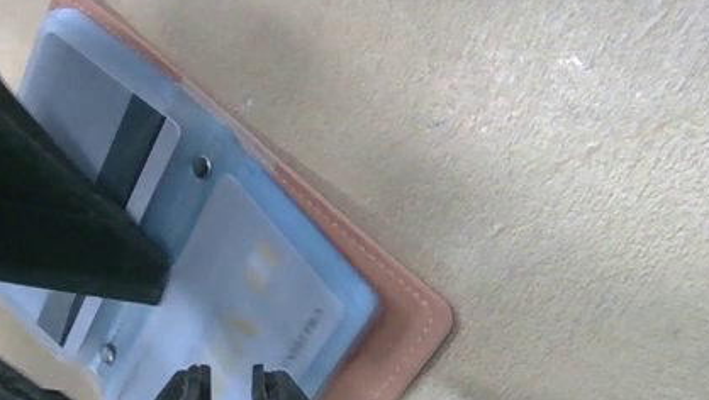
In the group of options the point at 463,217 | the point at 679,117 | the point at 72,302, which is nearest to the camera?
the point at 679,117

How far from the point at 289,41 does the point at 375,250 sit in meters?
0.058

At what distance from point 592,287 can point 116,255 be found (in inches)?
4.64

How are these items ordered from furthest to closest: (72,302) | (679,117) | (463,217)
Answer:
(72,302), (463,217), (679,117)

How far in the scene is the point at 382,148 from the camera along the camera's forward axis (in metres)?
0.175

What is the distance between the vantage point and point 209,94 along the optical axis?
0.666ft

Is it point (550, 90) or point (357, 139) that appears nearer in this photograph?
point (550, 90)

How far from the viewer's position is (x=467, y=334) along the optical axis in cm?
16.5

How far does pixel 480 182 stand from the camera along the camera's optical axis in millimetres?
163

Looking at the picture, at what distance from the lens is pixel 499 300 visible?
0.161 meters

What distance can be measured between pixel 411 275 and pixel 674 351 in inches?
2.14

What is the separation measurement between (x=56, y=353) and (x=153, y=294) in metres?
0.061

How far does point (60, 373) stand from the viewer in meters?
0.242

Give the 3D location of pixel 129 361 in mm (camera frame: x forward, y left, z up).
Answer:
(212, 67, -48)

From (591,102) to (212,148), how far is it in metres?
0.093

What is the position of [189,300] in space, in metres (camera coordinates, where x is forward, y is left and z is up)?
(0.198, 0.046, -0.028)

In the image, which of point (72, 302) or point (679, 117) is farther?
point (72, 302)

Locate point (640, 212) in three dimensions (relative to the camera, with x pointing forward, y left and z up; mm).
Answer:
(147, -53, -3)

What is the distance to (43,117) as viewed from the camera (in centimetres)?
21.8

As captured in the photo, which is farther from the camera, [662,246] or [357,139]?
[357,139]

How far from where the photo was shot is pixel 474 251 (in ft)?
0.538

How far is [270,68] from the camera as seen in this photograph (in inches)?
7.55

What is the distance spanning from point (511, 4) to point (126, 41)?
0.382 feet
